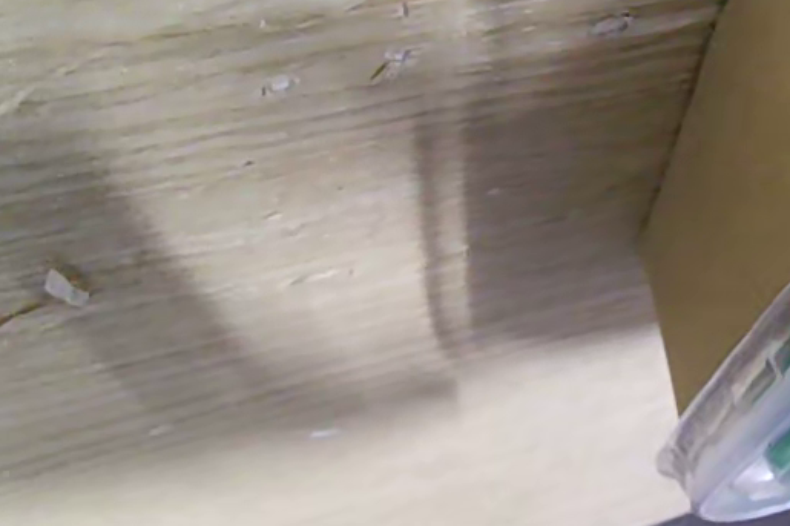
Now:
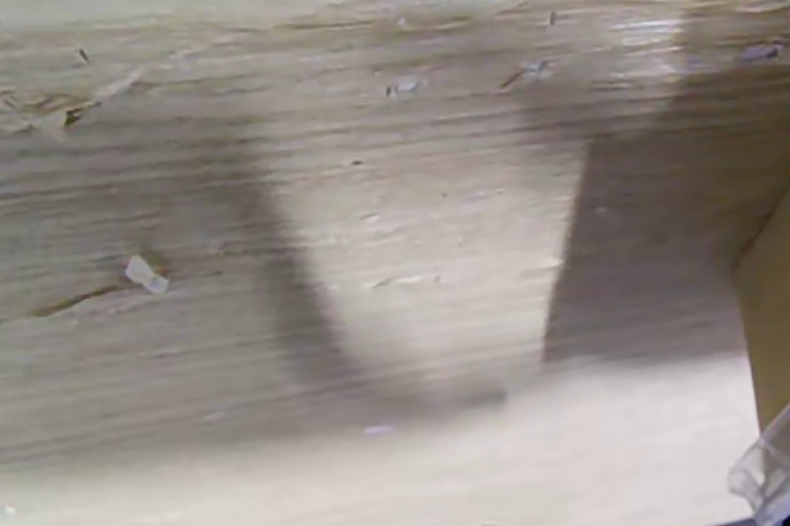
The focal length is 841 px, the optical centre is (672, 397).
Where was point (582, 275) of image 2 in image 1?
[491, 258]
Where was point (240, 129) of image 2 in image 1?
[130, 139]
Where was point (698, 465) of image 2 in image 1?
[656, 448]
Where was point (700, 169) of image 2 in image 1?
[582, 144]
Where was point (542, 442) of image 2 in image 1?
[492, 435]
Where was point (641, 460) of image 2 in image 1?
[597, 447]
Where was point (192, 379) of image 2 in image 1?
[130, 393]
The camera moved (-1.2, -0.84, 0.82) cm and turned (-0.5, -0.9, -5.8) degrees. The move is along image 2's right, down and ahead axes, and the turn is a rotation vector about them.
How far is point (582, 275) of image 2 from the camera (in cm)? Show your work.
In image 1: (491, 258)
Lens distortion: small
With the camera's turn undone = (491, 258) rotated by (0.5, 0.9, 5.8) degrees = (520, 234)
Parallax in x = 520 - 582 = -62 px
Pixels from centre = 520 - 672 = -152 px
Depth = (focal length * move right - pixels from centre * move ahead) / parallax = (841 * (-1.2) - (-152) * 0.82) / (-62) = (-1009.2 - (-124.64)) / (-62) = -884.56 / (-62) = 14.3 cm
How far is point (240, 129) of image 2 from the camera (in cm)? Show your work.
In image 1: (130, 139)
Lens distortion: small
With the camera's turn undone = (130, 139) rotated by (0.5, 0.9, 5.8) degrees = (176, 81)
Parallax in x = 176 - 240 = -64 px
Pixels from centre = 176 - 672 = -496 px
Depth = (focal length * move right - pixels from centre * move ahead) / parallax = (841 * (-1.2) - (-496) * 0.82) / (-64) = (-1009.2 - (-406.72)) / (-64) = -602.48 / (-64) = 9.4 cm
